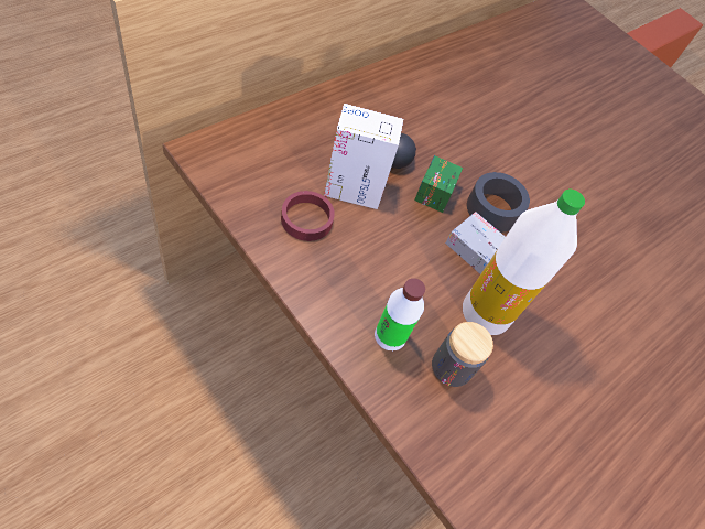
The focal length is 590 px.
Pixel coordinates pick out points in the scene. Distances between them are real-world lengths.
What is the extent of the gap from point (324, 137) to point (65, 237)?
2.934 feet

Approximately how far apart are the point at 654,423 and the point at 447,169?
551 millimetres

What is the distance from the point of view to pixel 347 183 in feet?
3.40

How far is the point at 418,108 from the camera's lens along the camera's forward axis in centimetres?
124.5

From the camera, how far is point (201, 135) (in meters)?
1.11

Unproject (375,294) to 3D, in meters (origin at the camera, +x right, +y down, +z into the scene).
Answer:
(0.038, 0.050, 0.984)

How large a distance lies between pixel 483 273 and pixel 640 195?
519 mm

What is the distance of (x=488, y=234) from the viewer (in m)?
1.04

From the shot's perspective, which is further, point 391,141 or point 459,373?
point 391,141

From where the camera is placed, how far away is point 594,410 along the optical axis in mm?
937

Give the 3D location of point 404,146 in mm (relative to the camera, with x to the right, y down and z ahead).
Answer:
(97, -219, 1091)

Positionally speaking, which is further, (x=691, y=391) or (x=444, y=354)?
(x=691, y=391)

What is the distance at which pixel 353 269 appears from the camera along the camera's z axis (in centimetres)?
100.4

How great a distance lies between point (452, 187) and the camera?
3.486ft

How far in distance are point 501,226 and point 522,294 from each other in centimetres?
25.0

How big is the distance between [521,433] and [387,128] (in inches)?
20.55

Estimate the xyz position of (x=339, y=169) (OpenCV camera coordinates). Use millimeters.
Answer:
(-21, -163, 1010)

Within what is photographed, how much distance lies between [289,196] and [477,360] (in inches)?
17.03

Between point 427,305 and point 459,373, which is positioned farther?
point 427,305

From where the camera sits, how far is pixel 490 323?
3.107 ft

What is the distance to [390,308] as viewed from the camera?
85.0 centimetres
